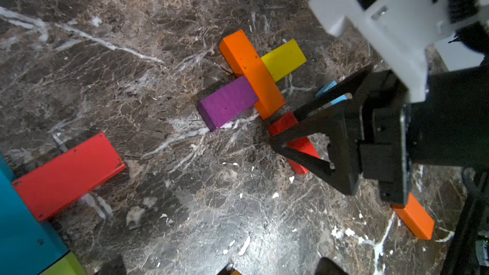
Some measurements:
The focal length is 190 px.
* **the red bar at <58, 182> observed depth (m):** 0.130
* **the blue block at <20, 245> observed depth (m):** 0.118
* **the red bar at <58, 182> - width (m):** 0.029
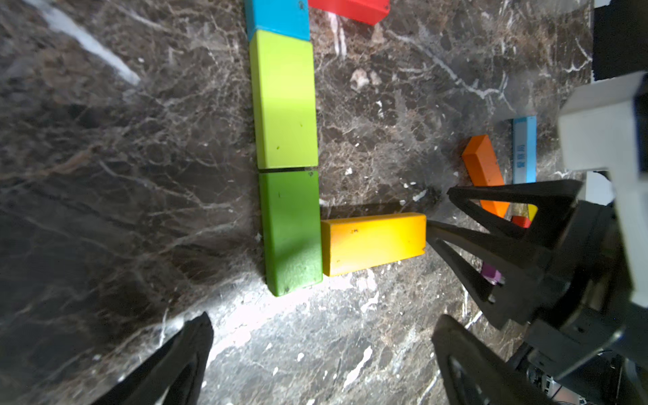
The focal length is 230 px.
* **the light green block at <280, 54> observed depth (m):** 0.111
* **the dark green block at <289, 189> observed depth (m):** 0.118
* **the light green block at <280, 54> - width (m):** 0.032
